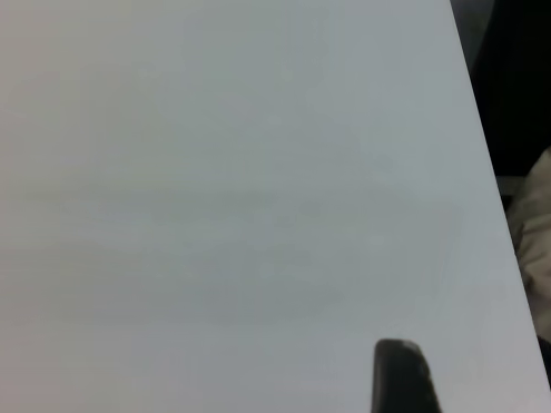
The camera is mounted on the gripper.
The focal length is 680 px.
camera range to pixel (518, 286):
52.6cm
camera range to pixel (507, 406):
47.6cm
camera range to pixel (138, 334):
47.4cm
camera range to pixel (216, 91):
59.3cm
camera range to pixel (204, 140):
56.4cm
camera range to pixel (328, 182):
55.6cm
